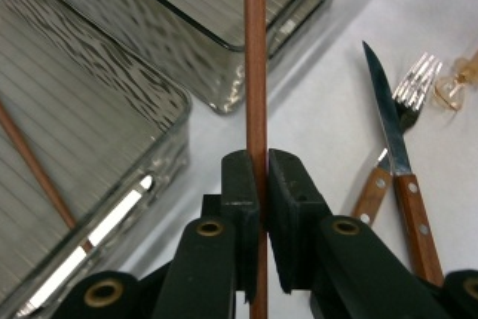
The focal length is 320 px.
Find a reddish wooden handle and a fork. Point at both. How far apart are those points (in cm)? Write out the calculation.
Reddish wooden handle: pixel (425, 260), depth ≈ 19.8 cm
Fork: pixel (408, 94), depth ≈ 25.2 cm
Difference in the image plane ≈ 11.5 cm
Depth difference = 25.2 - 19.8 = 5.4 cm
Distance = sqrt(difference in the image plane^2 + depth difference^2) = sqrt(11.5^2 + 5.4^2) = 12.7 cm
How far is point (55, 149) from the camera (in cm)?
20.9
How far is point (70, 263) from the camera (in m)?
0.14
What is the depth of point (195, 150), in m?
0.22
